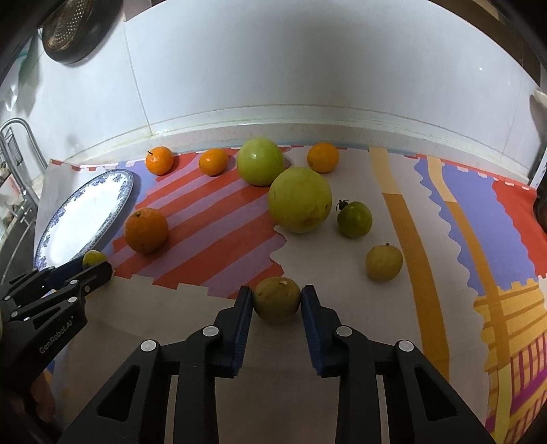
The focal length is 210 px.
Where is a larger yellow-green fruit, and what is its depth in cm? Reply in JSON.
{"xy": [299, 196], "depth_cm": 14.2}
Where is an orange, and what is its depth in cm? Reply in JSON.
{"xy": [145, 229], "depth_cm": 14.9}
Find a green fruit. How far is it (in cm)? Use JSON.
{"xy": [259, 161], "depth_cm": 19.1}
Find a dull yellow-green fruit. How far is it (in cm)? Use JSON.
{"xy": [276, 298], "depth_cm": 10.7}
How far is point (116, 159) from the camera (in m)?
0.276
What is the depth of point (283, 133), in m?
0.238
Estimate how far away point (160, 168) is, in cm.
23.8
